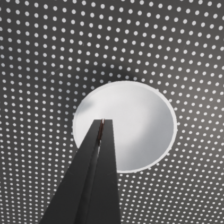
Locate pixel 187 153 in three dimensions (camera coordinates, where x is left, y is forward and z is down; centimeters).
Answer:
(-9.2, 19.1, 4.9)

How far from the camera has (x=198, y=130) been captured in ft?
0.586

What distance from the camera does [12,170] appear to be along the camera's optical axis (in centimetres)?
20.9

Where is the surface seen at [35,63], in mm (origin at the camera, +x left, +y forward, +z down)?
(77, 153, -50)

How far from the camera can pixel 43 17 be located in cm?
13.7

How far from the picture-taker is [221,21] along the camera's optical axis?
0.134m

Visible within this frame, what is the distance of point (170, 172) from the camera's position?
20.4 centimetres

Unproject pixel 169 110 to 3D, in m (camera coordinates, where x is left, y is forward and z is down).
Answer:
(-0.053, 0.142, -0.002)

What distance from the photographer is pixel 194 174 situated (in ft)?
0.670

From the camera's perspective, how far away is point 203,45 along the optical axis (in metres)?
0.143

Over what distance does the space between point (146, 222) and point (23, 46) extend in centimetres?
28.2

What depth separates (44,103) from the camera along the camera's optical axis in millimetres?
170

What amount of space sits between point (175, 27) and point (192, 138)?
12.4 cm

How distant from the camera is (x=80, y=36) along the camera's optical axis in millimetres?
142

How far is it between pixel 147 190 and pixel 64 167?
0.376 feet
